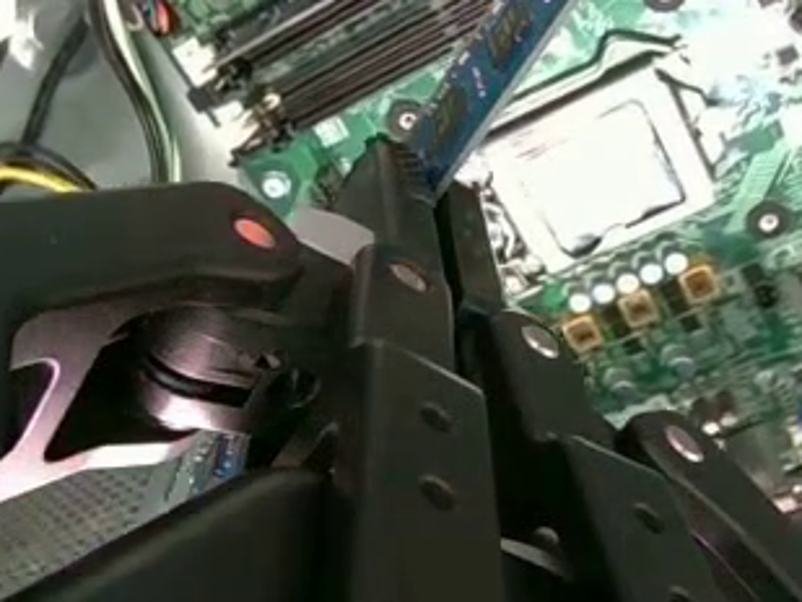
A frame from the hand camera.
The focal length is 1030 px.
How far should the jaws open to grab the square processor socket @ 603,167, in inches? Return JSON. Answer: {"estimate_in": 2.1}
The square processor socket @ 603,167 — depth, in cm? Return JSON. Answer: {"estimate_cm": 28.3}
